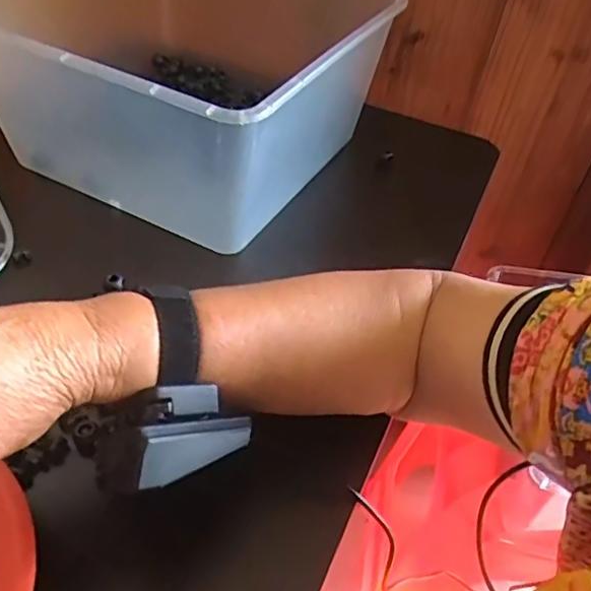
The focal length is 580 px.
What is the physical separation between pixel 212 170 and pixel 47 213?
0.657 ft

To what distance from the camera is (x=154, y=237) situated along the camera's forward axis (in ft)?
1.635

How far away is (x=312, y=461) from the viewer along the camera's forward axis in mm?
375

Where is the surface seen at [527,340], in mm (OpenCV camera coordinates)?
(104, 20, 261)

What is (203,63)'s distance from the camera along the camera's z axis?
66.7cm

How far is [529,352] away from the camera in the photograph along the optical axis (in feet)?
0.849

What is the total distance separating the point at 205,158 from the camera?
402mm

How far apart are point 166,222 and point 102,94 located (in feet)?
0.389

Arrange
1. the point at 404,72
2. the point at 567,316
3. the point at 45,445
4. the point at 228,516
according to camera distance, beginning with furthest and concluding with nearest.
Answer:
the point at 404,72 → the point at 228,516 → the point at 45,445 → the point at 567,316

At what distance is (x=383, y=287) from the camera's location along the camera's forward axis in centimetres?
33.7

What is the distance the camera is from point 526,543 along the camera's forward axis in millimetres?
632

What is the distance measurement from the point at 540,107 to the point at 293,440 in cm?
58.0

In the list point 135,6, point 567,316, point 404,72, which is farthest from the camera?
point 404,72

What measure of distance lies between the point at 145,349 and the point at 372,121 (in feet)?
1.573

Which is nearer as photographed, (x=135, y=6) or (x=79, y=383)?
(x=79, y=383)

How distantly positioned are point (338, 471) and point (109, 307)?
0.620 feet

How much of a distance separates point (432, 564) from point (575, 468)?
64.7 cm

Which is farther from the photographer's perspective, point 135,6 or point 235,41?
point 235,41

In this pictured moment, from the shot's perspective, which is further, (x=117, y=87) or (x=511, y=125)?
(x=511, y=125)

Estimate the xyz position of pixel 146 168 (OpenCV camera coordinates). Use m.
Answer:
(-0.114, -0.098, 0.447)

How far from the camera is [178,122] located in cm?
38.4

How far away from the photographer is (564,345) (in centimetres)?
24.8

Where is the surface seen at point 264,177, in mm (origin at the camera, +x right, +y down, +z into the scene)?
(-24, -92, 451)
